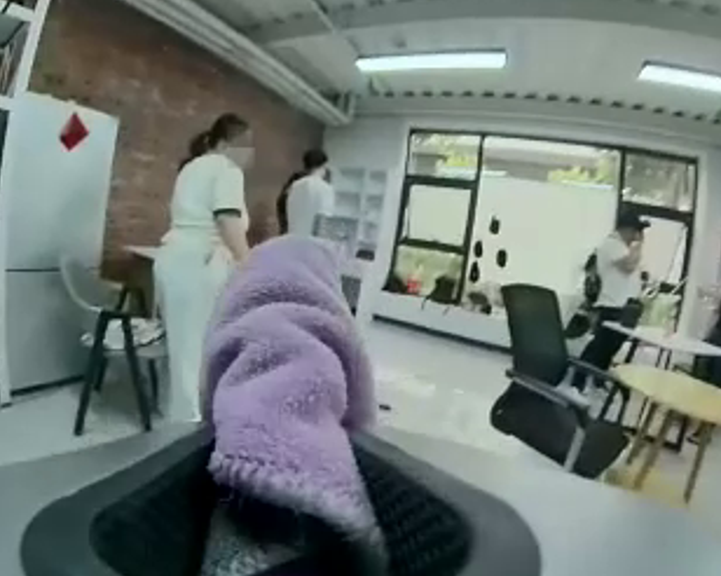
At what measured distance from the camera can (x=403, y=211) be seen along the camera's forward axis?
453.9 cm

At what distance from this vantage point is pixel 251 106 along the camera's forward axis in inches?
126.62

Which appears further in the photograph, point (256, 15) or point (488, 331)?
point (488, 331)

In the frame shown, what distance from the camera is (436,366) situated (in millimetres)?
3517

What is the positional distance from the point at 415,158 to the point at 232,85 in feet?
8.03

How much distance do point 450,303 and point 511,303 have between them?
304.2 cm

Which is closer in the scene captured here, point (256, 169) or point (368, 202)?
point (256, 169)

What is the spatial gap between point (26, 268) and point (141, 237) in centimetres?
125.0

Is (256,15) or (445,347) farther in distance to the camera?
(445,347)

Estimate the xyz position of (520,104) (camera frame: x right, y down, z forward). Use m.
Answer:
(1.880, -1.997, 3.618)

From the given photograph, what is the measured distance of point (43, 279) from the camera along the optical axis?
131.1cm

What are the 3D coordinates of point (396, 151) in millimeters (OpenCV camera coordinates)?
(485, -1669, 4190)

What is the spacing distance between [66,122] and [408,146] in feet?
12.64

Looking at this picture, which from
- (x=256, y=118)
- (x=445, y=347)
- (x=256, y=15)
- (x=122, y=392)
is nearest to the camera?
(x=122, y=392)

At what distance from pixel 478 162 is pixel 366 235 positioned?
1.63 metres

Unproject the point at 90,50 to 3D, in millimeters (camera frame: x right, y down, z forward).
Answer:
(-1744, -1581, 1580)

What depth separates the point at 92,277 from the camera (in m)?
1.44

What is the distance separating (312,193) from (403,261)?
219.4 centimetres

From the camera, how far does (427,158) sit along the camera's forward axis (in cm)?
433.9

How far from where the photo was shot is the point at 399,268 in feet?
15.22

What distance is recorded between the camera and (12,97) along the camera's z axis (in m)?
0.90

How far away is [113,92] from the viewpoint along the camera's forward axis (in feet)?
6.05

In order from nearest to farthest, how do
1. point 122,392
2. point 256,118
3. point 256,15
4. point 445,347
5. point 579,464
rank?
1. point 579,464
2. point 122,392
3. point 256,15
4. point 256,118
5. point 445,347
